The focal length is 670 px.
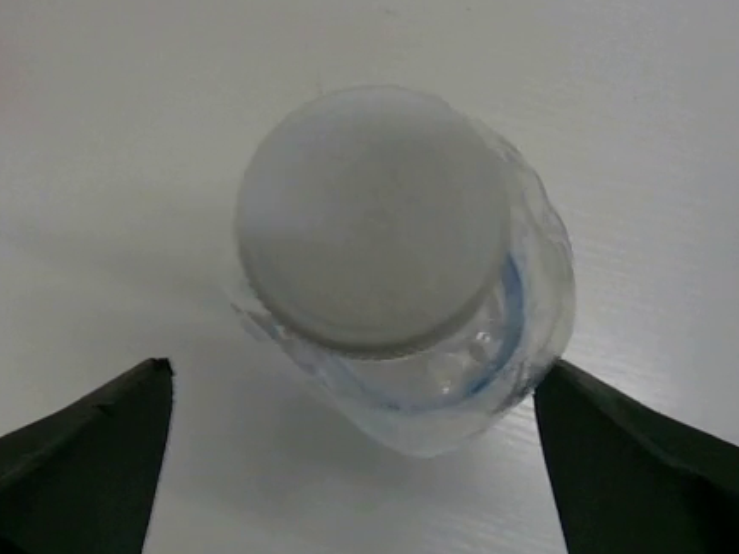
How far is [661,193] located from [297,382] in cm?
17.8

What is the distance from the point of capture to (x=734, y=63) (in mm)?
296

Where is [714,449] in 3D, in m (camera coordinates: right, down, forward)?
(0.049, 0.024, 0.094)

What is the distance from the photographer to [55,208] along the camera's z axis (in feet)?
1.006

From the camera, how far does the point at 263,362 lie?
29.3 centimetres

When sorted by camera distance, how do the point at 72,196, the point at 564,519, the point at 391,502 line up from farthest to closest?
1. the point at 72,196
2. the point at 391,502
3. the point at 564,519

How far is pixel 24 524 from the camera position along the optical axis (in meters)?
0.083

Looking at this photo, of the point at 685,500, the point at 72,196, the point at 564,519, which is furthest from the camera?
the point at 72,196

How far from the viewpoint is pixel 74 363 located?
298 millimetres

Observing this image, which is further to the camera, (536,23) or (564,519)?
(536,23)

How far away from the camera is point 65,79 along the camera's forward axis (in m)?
0.313

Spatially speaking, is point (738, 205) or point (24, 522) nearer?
point (24, 522)

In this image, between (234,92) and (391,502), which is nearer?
(391,502)

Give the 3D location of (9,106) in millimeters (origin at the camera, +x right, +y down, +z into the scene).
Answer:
(-170, -80, 313)

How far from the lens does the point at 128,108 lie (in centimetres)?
31.0

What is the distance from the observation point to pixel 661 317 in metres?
0.285

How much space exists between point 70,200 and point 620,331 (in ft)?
0.826

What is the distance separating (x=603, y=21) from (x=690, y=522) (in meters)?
0.272

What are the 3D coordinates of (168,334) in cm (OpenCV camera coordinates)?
(-8.9, 2.6, 29.7)

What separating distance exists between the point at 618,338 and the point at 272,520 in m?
0.167

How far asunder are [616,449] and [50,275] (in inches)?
10.74

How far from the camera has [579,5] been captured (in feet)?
0.993

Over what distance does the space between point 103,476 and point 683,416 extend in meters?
0.247
